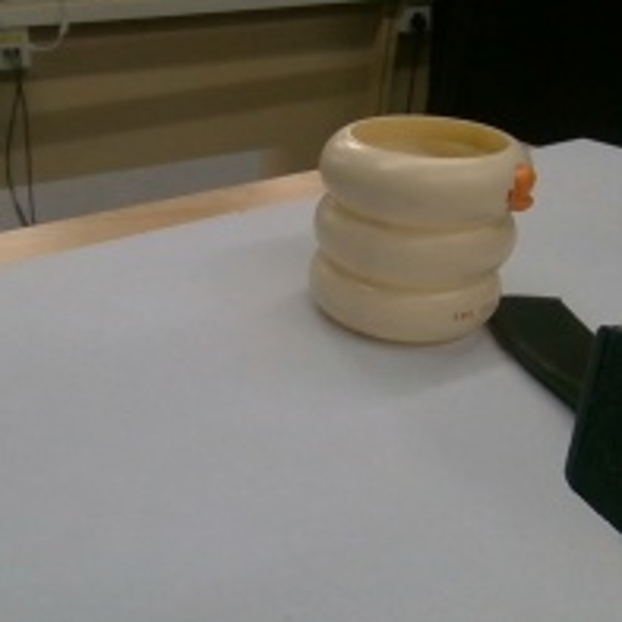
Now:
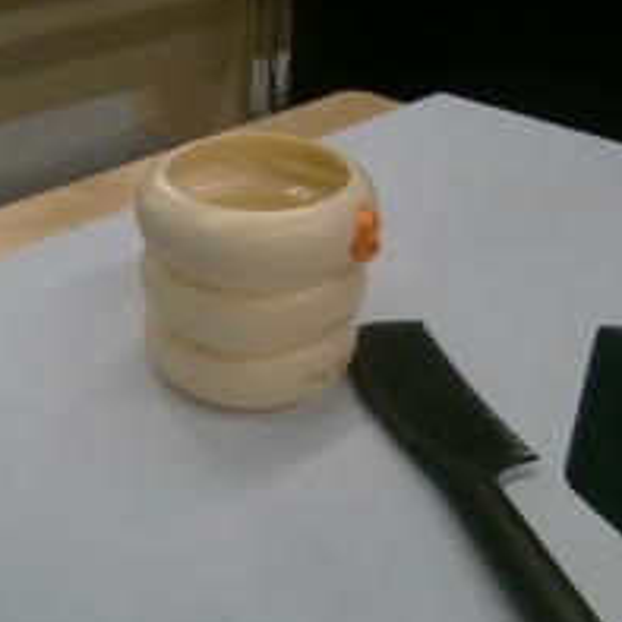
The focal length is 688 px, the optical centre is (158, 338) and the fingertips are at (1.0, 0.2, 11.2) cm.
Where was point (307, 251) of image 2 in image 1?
[471, 194]
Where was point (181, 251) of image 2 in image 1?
[360, 191]
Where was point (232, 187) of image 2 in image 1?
[406, 147]
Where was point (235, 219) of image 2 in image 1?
[410, 164]
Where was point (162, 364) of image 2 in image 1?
[324, 302]
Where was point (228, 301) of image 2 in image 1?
[396, 237]
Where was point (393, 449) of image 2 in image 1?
[531, 383]
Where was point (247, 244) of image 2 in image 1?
[420, 184]
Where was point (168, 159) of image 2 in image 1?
[351, 126]
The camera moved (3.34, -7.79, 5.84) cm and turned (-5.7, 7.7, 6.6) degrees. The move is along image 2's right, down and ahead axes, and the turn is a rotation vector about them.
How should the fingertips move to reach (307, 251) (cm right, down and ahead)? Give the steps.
Match in image 1: (471, 194)
Lens distortion: small
Corrected for the turn = (471, 194) rotated by (5.7, -7.7, -6.6) degrees = (351, 100)
Disparity in y = 100 - 251 = -151 px
Pixels from centre = 100 - 338 = -238 px
Depth = (focal length · move down - pixels from centre · move ahead) / disparity = (688 · (-7.79) - (-238) · 5.84) / (-151) = (-5359.52 - (-1389.92)) / (-151) = -3969.6 / (-151) = 26.3 cm
Right of the camera = (x - centre x) · depth / focal length = (307 - 158) · 26.3 / 688 = 5.7 cm
Down from the camera = (y - centre y) · depth / focal length = (251 - 338) · 26.3 / 688 = -3.3 cm
Offset = (right, down, depth) - fingertips = (5.7, -3.3, 26.3) - (1.0, 0.2, 11.2) = (4.7, -3.5, 15.1) cm
Is that point where the fingertips would close? no
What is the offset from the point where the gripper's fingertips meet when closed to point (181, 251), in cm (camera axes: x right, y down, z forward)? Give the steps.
Match in image 1: (360, 191)
Lens distortion: small
Corrected for the turn = (360, 191) rotated by (5.7, -7.7, -6.6) degrees = (245, 106)
Disparity in y = 106 - 251 = -145 px
Pixels from centre = 106 - 338 = -232 px
Depth = (focal length · move down - pixels from centre · move ahead) / disparity = (688 · (-7.79) - (-232) · 5.84) / (-145) = (-5359.52 - (-1354.88)) / (-145) = -4004.64 / (-145) = 27.6 cm
Right of the camera = (x - centre x) · depth / focal length = (181 - 158) · 27.6 / 688 = 0.9 cm
Down from the camera = (y - centre y) · depth / focal length = (251 - 338) · 27.6 / 688 = -3.5 cm
Offset = (right, down, depth) - fingertips = (0.9, -3.5, 27.6) - (1.0, 0.2, 11.2) = (-0.1, -3.7, 16.4) cm
Is that point where the fingertips would close? no
